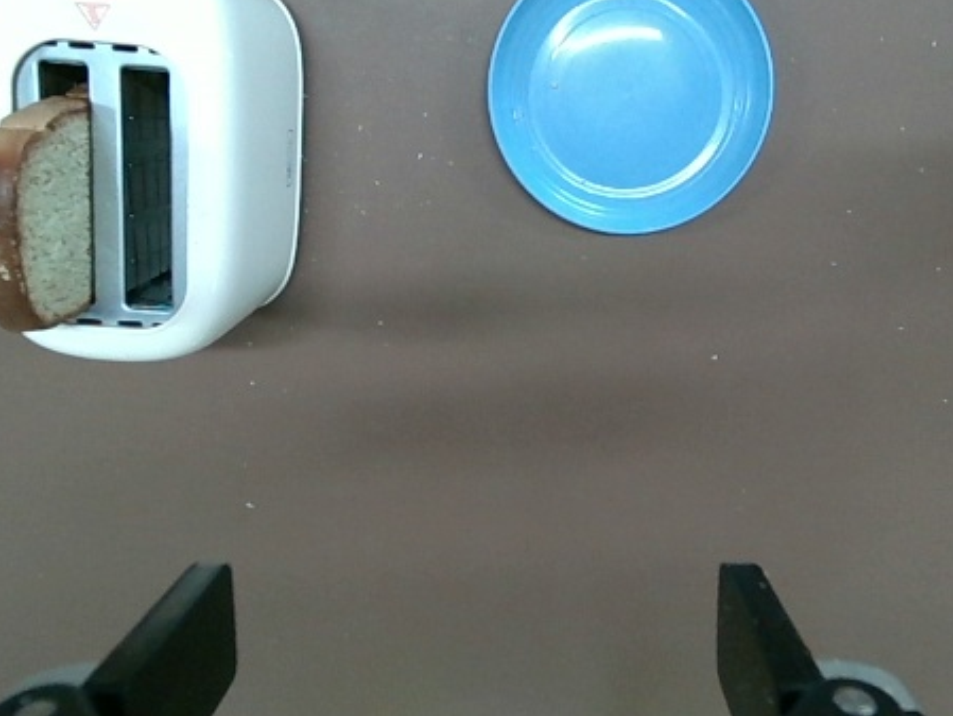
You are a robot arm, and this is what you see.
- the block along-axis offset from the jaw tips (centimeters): Block not visible.
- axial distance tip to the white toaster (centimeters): 30.5
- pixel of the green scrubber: Not in this picture.
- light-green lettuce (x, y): No light-green lettuce in this image.
